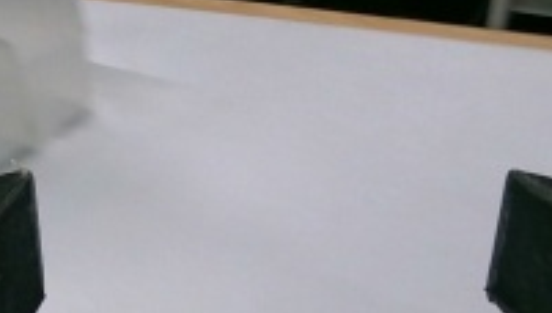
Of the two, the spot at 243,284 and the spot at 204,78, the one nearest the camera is the spot at 243,284.
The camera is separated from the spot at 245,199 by 29 centimeters.
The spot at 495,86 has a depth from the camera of 38 centimeters.
